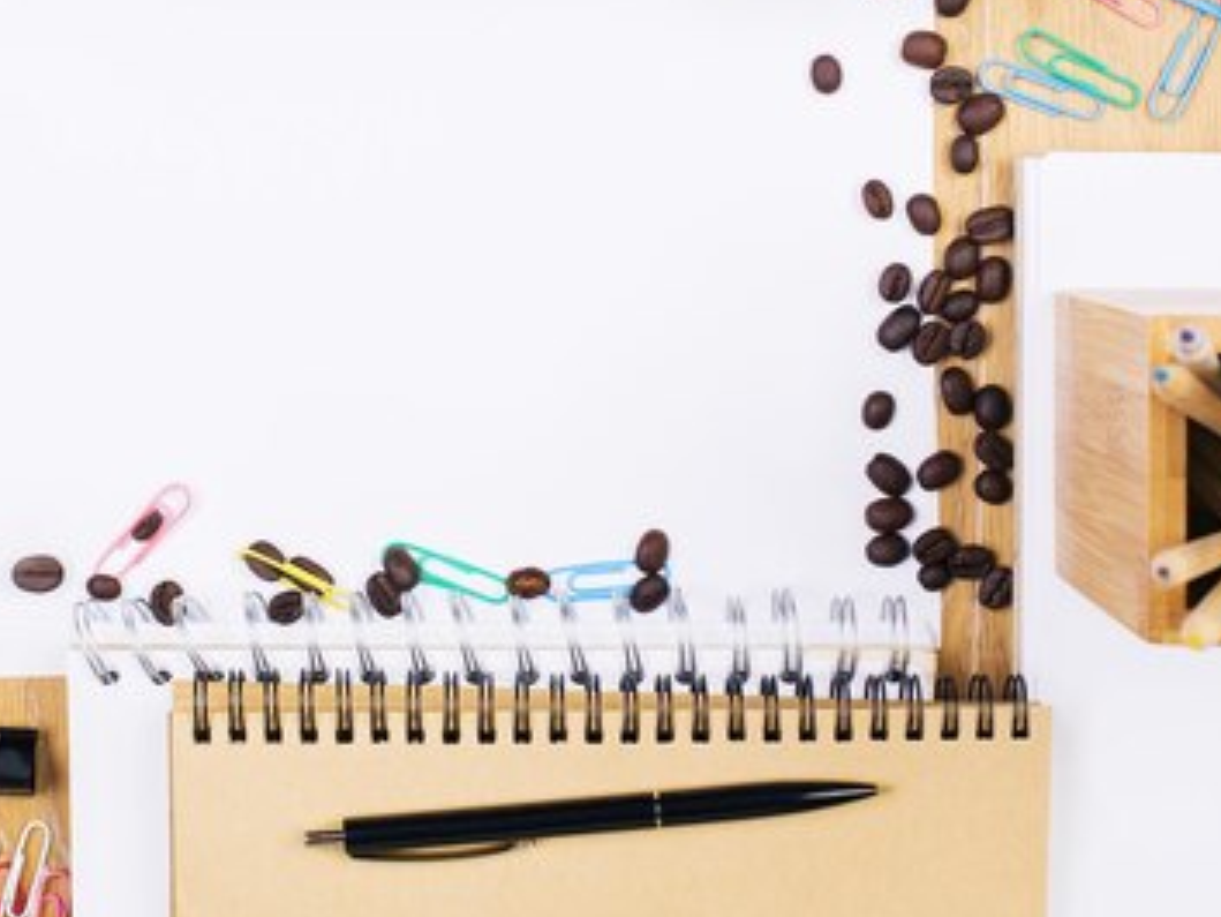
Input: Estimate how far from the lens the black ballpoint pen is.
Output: 59.9 centimeters
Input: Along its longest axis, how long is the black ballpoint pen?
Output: 13.7 centimeters
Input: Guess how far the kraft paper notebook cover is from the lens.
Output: 60.1 centimeters
